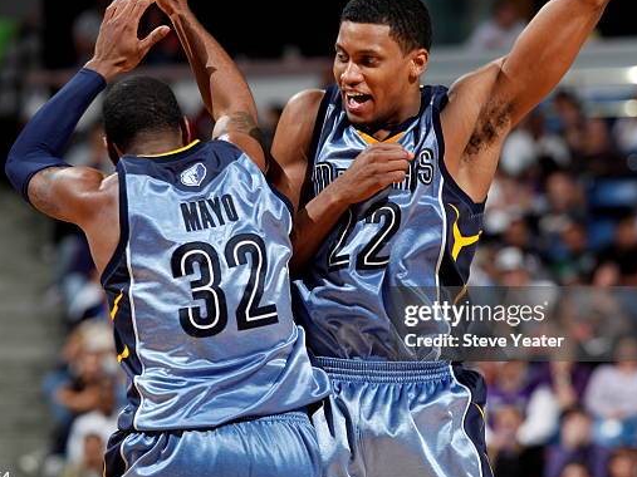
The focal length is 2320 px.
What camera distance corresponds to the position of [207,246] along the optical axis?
693 centimetres

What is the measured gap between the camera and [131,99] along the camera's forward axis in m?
7.24

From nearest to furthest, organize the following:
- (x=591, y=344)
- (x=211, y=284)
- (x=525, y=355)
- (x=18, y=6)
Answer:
(x=211, y=284) → (x=525, y=355) → (x=591, y=344) → (x=18, y=6)

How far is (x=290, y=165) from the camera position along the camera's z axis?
7969mm

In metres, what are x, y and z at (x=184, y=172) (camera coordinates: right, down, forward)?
(-0.41, -0.20, 7.14)

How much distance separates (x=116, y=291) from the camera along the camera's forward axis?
704 cm

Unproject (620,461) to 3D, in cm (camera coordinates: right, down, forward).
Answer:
(185, 137, 1420)

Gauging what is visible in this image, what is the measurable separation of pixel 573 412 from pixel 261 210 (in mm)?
8239

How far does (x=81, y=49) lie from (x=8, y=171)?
56.0 ft

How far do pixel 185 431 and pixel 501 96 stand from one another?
1.71 meters

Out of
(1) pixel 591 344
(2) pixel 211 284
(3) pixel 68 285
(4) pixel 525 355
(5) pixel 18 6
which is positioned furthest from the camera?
(5) pixel 18 6

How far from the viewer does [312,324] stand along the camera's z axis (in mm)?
7625

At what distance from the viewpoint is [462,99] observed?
772 cm

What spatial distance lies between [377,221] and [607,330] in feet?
22.6

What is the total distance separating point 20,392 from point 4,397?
0.20 m

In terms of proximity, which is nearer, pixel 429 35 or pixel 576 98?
pixel 429 35

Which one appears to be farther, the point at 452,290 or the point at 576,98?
the point at 576,98

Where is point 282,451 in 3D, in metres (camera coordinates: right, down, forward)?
(-0.11, 0.63, 6.84)

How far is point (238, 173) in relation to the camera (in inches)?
283

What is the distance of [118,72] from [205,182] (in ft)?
2.71

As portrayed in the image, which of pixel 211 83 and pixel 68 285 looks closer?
pixel 211 83

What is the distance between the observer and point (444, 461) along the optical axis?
741 centimetres

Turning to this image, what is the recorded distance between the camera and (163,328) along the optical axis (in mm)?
6884
